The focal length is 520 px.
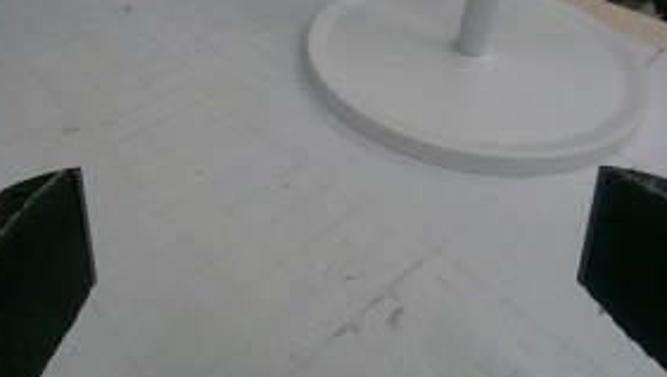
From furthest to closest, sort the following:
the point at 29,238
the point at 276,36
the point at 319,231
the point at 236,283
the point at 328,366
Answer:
the point at 276,36 → the point at 319,231 → the point at 236,283 → the point at 328,366 → the point at 29,238

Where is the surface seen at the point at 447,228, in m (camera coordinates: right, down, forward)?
(0.050, 0.018, 0.241)

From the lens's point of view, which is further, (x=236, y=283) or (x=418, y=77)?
(x=418, y=77)

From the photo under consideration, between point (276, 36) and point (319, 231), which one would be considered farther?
point (276, 36)

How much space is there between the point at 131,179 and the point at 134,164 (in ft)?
0.034

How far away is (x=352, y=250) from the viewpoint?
229 millimetres

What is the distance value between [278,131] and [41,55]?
0.176 m

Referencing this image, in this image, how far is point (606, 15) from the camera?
43.3cm

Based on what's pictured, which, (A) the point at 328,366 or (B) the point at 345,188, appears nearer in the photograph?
(A) the point at 328,366

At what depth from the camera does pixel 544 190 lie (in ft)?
0.859

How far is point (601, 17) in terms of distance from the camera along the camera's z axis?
1.412 feet

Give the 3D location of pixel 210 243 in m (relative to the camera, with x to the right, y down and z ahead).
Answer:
(-0.055, 0.024, 0.225)

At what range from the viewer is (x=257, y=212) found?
0.240 metres

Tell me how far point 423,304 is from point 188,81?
19.3 cm

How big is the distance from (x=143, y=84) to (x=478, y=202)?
0.667 feet

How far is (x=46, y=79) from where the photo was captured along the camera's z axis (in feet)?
0.988

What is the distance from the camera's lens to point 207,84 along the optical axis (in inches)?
12.09

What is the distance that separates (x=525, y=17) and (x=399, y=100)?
141 millimetres

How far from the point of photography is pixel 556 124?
11.15 inches

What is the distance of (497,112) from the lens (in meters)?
0.288

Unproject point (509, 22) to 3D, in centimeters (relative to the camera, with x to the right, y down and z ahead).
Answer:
(11.8, -11.3, 36.0)

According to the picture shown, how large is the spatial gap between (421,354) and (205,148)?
5.79 inches

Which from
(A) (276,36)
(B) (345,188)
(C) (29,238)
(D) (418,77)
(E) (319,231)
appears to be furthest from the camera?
(A) (276,36)
